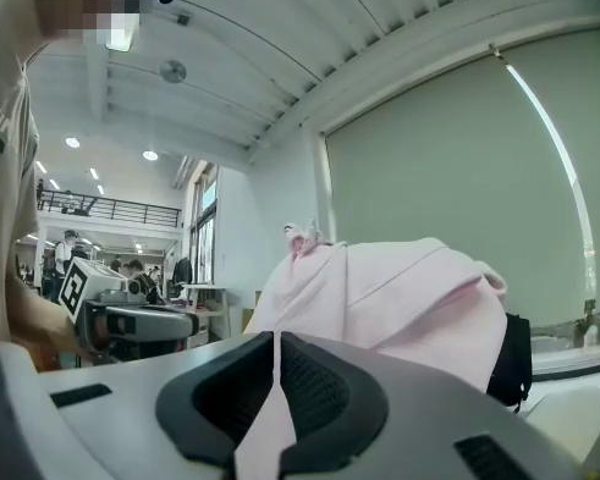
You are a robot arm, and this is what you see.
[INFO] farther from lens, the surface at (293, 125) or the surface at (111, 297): surface at (293, 125)
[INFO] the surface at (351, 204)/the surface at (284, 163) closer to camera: surface at (351, 204)
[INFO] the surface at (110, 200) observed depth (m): 3.4
